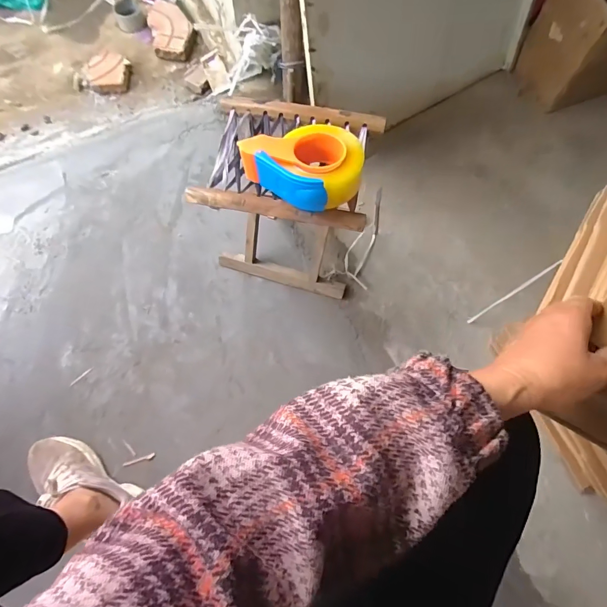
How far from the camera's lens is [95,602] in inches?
6.45

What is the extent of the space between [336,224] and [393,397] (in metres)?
0.376

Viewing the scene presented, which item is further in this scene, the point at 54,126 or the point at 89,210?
the point at 54,126

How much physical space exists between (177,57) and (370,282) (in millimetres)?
882

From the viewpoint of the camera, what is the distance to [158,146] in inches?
37.46

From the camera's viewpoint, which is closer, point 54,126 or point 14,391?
point 14,391

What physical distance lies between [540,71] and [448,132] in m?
0.251

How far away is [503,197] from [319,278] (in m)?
0.455

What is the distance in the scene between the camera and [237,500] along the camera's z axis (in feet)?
0.702

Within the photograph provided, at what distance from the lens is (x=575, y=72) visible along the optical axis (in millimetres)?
874

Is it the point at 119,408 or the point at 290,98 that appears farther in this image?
the point at 290,98

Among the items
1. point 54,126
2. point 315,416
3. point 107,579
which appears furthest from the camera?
point 54,126

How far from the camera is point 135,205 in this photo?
0.904 meters

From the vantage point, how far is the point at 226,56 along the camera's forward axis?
1.051m

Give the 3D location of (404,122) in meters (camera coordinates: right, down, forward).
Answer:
(0.258, -0.462, 0.995)

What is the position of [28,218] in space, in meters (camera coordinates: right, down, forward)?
(-0.641, -0.200, 0.911)

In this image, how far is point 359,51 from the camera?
2.525ft

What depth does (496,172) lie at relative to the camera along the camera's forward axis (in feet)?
2.963

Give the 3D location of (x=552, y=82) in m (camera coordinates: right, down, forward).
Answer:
(0.591, -0.524, 0.925)

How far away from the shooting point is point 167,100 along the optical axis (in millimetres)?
1047

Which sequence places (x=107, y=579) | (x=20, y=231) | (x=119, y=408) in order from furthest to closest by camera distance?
(x=20, y=231) > (x=119, y=408) > (x=107, y=579)

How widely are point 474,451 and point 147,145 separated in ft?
3.227

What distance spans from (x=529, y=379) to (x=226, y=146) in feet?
1.879
